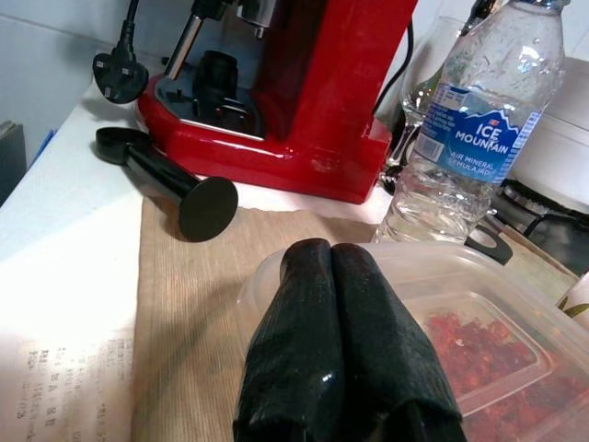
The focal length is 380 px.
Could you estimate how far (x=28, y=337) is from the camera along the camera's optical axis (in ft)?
0.53

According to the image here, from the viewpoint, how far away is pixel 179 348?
17.8 centimetres

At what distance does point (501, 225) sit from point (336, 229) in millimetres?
260

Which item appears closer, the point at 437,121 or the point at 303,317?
the point at 303,317

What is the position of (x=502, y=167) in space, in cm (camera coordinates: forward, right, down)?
(22.9, 12.6, -3.5)

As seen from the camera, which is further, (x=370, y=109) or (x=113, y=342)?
(x=370, y=109)

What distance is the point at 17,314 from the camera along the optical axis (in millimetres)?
171

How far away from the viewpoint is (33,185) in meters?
0.25

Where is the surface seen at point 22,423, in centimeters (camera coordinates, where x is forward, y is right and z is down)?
(13.6, -10.0, 7.2)

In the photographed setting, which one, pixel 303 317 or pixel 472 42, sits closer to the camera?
pixel 303 317

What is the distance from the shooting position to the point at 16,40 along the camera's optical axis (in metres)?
0.43

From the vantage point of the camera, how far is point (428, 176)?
0.812 feet

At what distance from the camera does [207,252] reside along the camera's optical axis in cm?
24.7

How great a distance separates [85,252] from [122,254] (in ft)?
0.07

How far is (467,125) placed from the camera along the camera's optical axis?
22.1 cm

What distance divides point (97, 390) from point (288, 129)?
0.851ft

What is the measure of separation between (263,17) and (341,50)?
9.2 centimetres

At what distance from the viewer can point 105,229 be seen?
237 mm

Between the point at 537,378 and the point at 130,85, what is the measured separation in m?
0.37

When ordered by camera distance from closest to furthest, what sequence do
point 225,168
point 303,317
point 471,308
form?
point 303,317
point 471,308
point 225,168

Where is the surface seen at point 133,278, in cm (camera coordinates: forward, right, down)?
(20.9, -9.2, 3.1)

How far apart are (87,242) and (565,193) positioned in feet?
1.85

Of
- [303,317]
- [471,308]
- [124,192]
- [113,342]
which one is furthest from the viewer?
[124,192]
